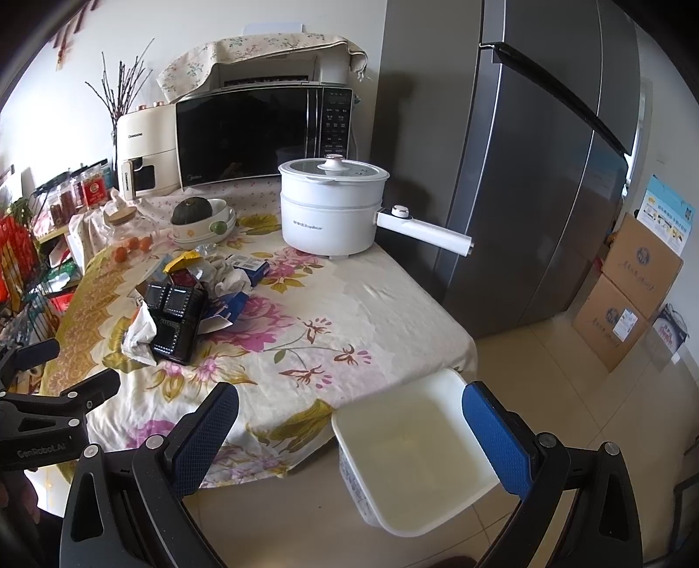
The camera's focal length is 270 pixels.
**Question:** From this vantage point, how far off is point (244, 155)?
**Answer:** 56.1 cm

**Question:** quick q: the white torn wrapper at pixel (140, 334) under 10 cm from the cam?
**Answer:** no

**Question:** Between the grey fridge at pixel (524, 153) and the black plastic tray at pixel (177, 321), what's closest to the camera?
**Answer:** the black plastic tray

